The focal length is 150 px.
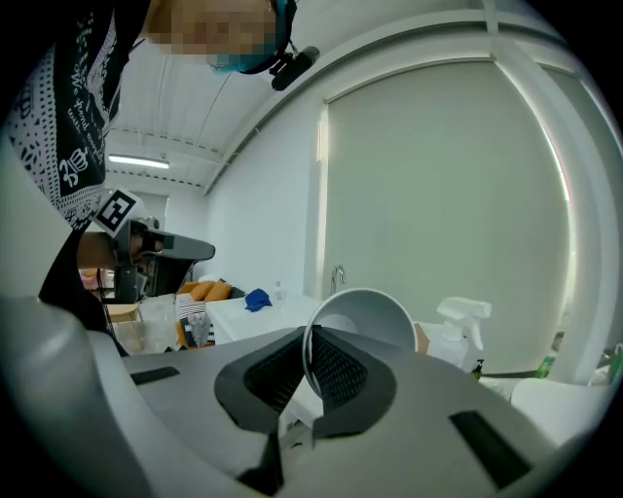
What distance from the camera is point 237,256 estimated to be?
1631 millimetres

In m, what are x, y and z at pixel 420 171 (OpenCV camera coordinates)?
(0.594, -0.449, 0.621)

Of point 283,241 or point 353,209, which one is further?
point 283,241

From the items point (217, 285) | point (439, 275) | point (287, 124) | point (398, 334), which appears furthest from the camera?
point (217, 285)

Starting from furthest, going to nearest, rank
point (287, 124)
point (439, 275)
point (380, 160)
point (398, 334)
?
point (287, 124) > point (380, 160) > point (439, 275) > point (398, 334)

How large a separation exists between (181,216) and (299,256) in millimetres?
3973

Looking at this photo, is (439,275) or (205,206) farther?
(205,206)

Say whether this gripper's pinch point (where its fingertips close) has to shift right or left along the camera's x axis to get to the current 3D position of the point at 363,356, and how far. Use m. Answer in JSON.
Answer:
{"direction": "right", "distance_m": 0.033}

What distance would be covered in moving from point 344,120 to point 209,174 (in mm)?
3367

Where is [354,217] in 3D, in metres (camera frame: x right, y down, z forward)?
(0.276, -0.230, 0.878)

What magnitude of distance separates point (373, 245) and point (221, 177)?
10.661ft

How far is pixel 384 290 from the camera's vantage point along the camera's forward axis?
0.740 meters

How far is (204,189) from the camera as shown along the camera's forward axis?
323.2 centimetres

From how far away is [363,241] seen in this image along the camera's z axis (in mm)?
835

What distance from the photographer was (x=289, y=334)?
89mm

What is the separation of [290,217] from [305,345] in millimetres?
986

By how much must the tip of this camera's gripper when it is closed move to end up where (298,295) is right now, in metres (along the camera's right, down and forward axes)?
(-0.074, 0.213, 0.801)

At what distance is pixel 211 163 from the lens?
86.64 inches

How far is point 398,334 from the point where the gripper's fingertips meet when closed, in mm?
86

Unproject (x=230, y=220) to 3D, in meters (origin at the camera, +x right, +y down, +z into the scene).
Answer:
(-1.151, -0.478, 1.887)

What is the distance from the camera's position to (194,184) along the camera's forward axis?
310.4cm

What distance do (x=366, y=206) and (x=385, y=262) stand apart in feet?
1.152

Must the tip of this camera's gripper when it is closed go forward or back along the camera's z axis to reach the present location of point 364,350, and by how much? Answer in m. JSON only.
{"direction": "back", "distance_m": 0.041}

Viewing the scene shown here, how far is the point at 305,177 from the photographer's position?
0.945 meters

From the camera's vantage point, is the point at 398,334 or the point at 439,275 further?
the point at 439,275

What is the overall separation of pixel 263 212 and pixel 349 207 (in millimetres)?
796

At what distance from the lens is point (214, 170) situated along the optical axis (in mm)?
2579
